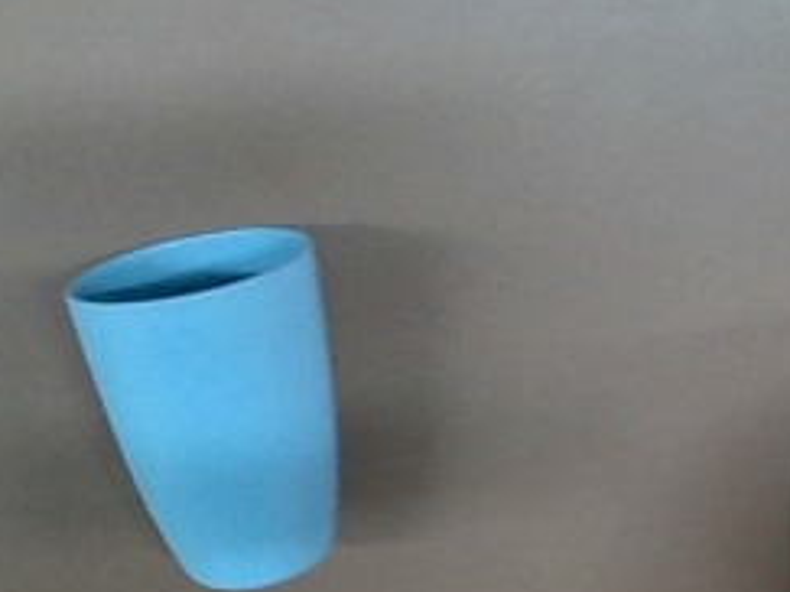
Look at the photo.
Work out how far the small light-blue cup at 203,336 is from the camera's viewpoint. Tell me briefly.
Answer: The depth is 0.381 m.
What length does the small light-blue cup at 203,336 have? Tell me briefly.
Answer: That's around 0.119 m.
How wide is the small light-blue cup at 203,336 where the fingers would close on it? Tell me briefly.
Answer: It's about 0.071 m across.
